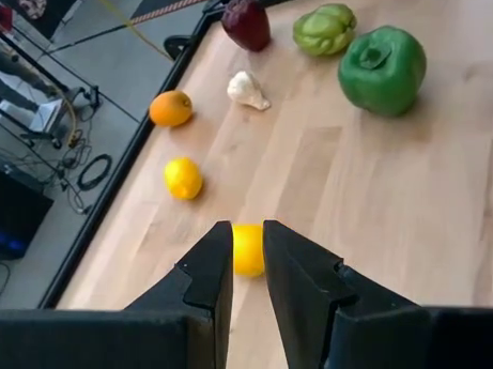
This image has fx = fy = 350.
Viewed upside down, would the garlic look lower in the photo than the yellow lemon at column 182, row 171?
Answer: Yes
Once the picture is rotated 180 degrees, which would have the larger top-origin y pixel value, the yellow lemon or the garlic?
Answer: The garlic
